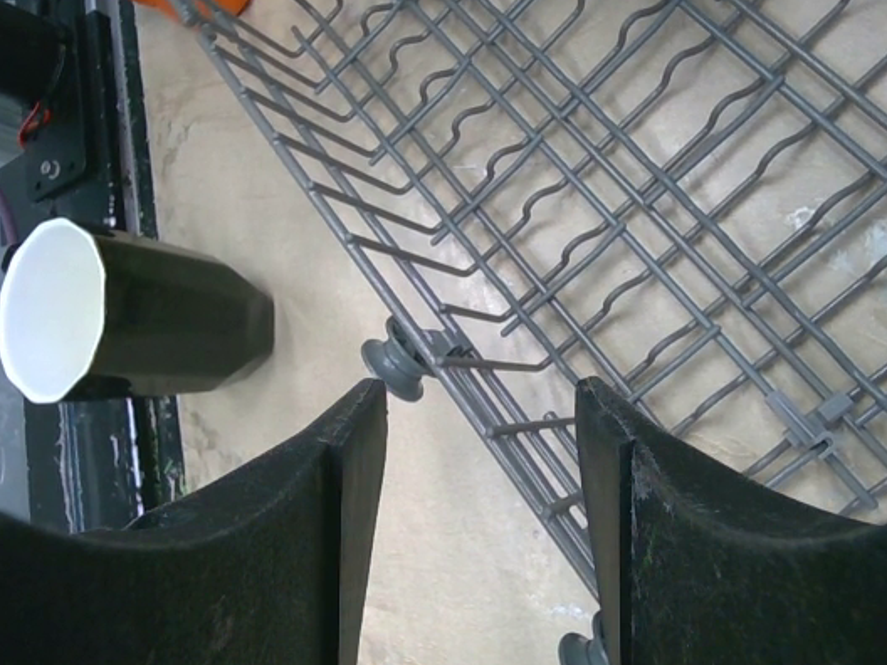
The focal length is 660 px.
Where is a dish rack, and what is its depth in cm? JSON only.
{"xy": [677, 155], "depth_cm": 28.3}
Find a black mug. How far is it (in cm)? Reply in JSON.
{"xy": [110, 314], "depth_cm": 28.0}
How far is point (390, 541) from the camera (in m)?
0.334
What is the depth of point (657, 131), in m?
0.288
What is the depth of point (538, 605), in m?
0.296
